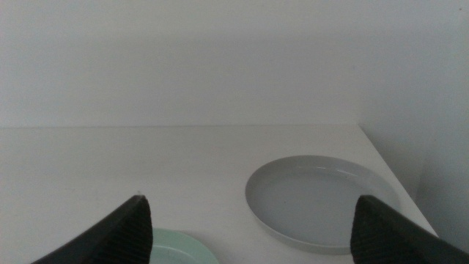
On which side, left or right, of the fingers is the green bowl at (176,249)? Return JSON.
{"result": "left"}
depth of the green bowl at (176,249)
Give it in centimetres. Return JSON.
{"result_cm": 34.9}
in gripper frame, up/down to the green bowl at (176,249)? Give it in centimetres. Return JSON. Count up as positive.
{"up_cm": -16.3}
